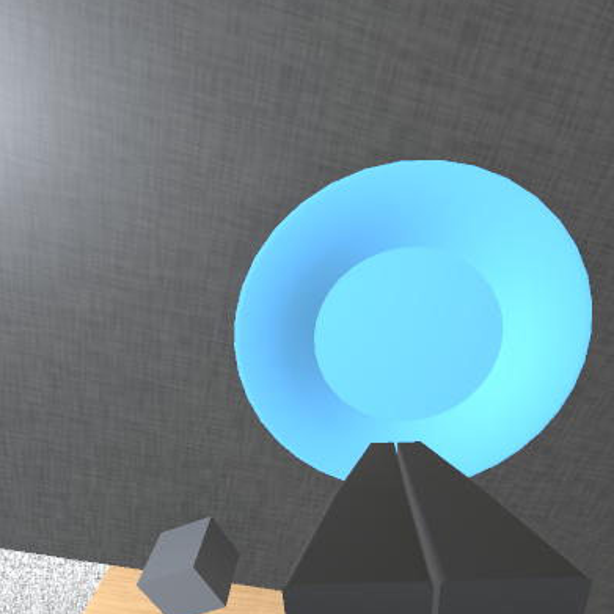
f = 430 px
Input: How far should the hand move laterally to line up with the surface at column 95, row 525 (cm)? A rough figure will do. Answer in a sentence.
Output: In the left-right direction, the surface at column 95, row 525 is displaced from the claw by 18 cm to the left.
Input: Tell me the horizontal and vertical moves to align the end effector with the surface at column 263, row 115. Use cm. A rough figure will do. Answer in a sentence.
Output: To line the gripper up with the surface at column 263, row 115, it should move 5 cm to the left and 9 cm up.
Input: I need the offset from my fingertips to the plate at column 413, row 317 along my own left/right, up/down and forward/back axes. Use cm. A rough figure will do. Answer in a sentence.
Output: Reaching the plate means the fingers travel 2 cm to the right, 0 cm up and 12 cm forward.
